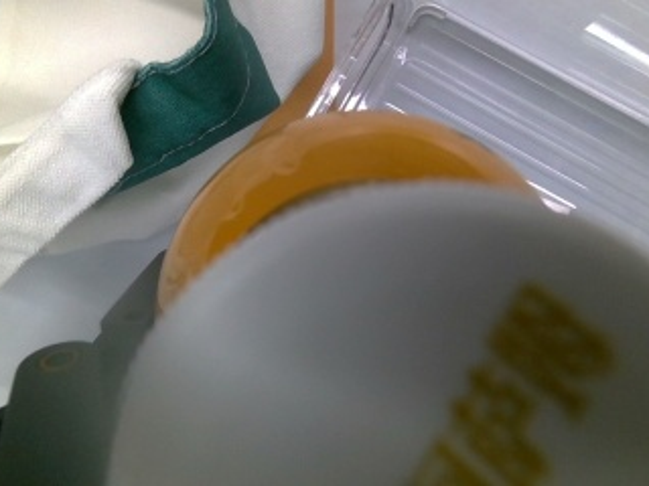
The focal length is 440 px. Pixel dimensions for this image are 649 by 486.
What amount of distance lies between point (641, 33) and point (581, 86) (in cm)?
3.4

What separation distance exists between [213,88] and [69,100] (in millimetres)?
37

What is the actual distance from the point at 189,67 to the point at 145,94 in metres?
0.019

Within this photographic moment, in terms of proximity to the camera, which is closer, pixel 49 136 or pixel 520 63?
pixel 49 136

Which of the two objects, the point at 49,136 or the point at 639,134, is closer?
the point at 49,136

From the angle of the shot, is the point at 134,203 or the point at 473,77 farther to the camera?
the point at 473,77

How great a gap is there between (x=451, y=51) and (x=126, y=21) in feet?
0.515

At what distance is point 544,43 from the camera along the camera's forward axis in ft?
0.670

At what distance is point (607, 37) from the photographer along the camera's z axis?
203 millimetres

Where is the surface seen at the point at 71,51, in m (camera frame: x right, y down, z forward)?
(-0.126, -0.096, 0.212)

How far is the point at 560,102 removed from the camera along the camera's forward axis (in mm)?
205

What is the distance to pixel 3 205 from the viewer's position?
0.118 metres

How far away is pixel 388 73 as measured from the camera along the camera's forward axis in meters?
0.207

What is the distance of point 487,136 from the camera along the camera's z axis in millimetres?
207

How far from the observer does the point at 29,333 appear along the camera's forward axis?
8.71 inches

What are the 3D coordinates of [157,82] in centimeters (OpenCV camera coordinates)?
(-4.5, -4.3, 11.5)

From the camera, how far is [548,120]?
8.06 inches
